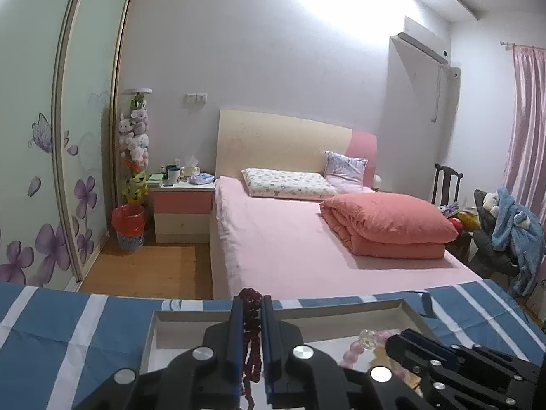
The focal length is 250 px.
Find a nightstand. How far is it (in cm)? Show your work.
Pixel: (183, 206)
Opposite edges: (183, 181), (183, 242)
Apparent size = 242 - 181 = 61 px
True size ~ 46.6 cm
Distance from the camera = focal length * true size / apparent size = 250 * 46.6 / 61 = 191.0 cm
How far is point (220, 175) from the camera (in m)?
2.01
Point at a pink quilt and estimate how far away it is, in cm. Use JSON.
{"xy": [277, 247], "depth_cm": 114.1}
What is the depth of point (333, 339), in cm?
27.8
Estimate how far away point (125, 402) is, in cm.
5.2
